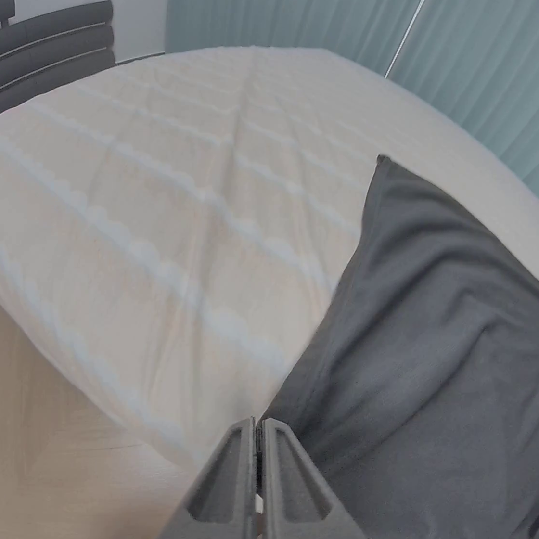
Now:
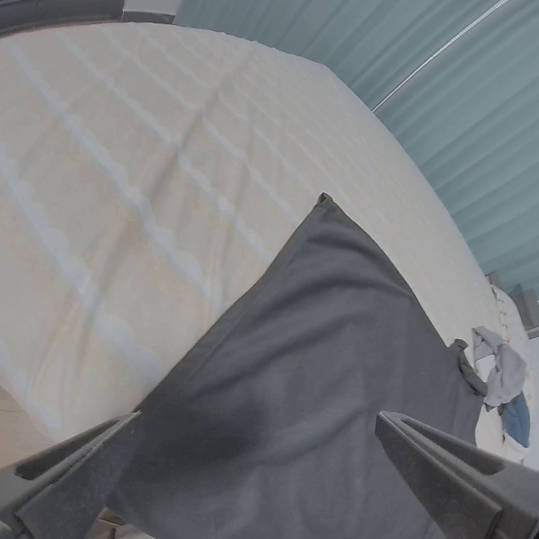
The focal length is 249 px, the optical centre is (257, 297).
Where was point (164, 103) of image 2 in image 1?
[201, 115]
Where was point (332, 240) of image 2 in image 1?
[404, 192]
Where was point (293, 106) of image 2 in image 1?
[315, 90]
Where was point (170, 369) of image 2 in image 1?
[292, 353]
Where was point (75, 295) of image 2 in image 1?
[176, 297]
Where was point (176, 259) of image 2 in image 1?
[266, 244]
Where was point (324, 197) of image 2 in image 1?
[381, 157]
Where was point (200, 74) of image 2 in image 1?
[221, 84]
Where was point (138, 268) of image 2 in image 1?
[233, 259]
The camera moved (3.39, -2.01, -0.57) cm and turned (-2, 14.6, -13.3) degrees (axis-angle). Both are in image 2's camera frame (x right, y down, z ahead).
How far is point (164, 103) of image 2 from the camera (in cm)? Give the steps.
Same point in image 1: (201, 115)
Lens distortion: too large to triangulate
Depth by eye ≈ 24.6 cm
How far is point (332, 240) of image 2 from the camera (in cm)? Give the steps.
Same point in image 1: (404, 192)
Lens distortion: too large to triangulate
Depth by eye ≈ 30.2 cm
